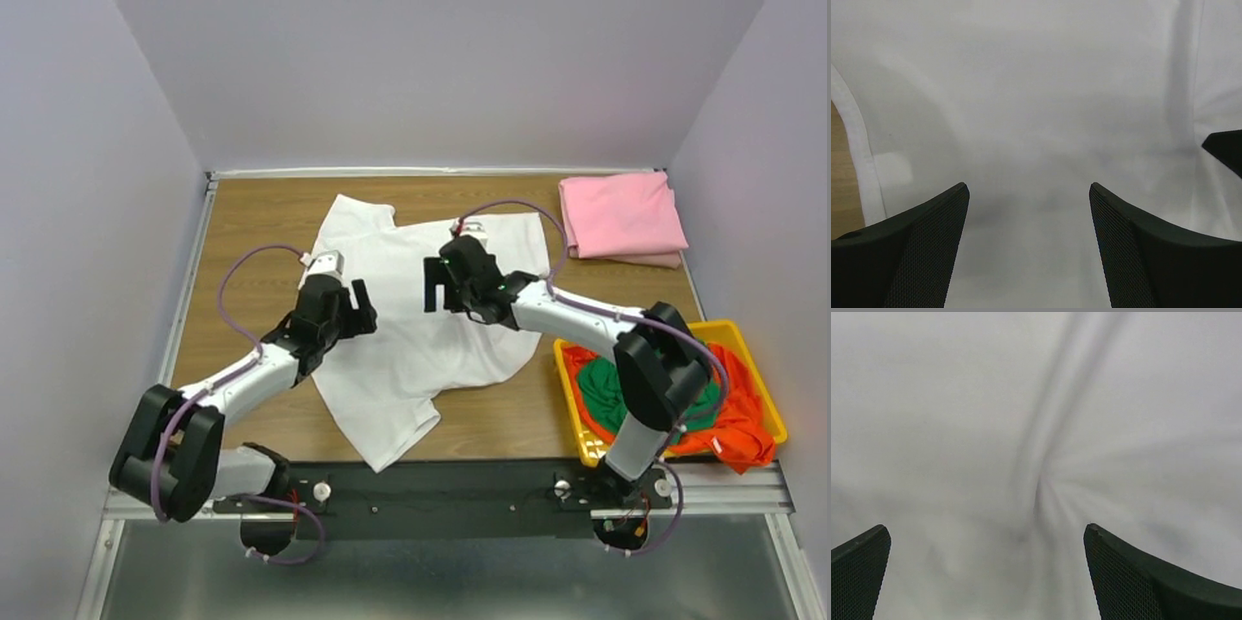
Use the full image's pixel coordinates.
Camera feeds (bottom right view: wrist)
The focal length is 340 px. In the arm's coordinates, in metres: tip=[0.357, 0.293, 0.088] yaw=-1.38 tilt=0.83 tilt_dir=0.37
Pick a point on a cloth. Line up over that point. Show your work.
Cloth: pixel (936, 391)
Going straight down, the gripper lands at: (1010, 512)
Offset right in the picture ≈ -0.049 m
Offset up in the picture ≈ 0.080 m
Picture right, in the arm's axes = (cos(yaw), sin(yaw)) = (cos(-1.38), sin(-1.38)) = (0.190, -0.982)
Picture up, in the arm's axes = (-sin(yaw), cos(yaw)) = (0.982, 0.190)
Move = offset right × picture right + offset up × picture up = -0.049 × (0.190, -0.982) + 0.080 × (0.982, 0.190) = (0.069, 0.063) m
Goal = tip + move = (0.357, 0.293) + (0.069, 0.063) = (0.426, 0.356) m
Distance to move = √(0.069² + 0.063²) = 0.093 m
Already lined up (within 0.02 m)? 0.093 ≥ 0.02, so no
